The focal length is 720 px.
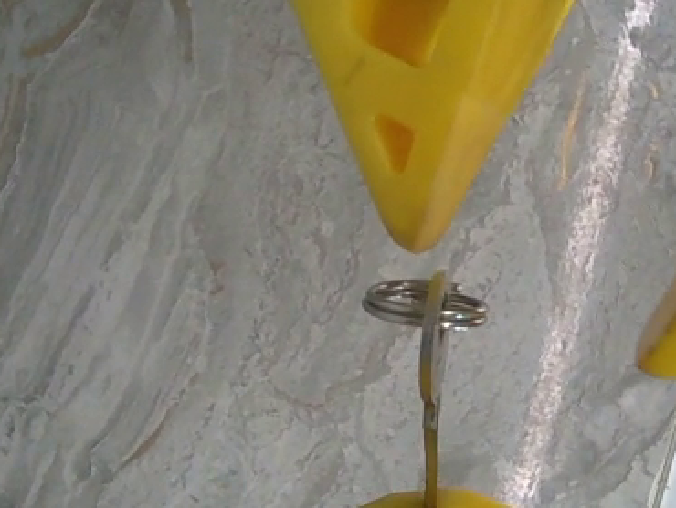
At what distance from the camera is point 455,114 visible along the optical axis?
0.272 feet

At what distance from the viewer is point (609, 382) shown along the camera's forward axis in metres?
0.239

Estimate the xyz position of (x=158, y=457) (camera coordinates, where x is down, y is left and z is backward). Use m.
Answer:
(0.068, 0.060, -0.245)

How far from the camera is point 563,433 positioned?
0.240 metres

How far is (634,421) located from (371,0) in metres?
0.205

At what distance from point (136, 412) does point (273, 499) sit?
5.5 centimetres

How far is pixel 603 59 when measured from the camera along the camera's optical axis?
0.742 feet

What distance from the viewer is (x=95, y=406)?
0.796 feet

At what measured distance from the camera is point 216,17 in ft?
0.748

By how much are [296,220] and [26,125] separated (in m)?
0.088

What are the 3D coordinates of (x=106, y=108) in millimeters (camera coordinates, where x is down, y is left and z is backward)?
(-45, 72, -231)

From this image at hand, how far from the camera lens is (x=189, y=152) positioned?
0.762ft

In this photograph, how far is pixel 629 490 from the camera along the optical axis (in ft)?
0.799

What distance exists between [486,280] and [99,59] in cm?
14.1
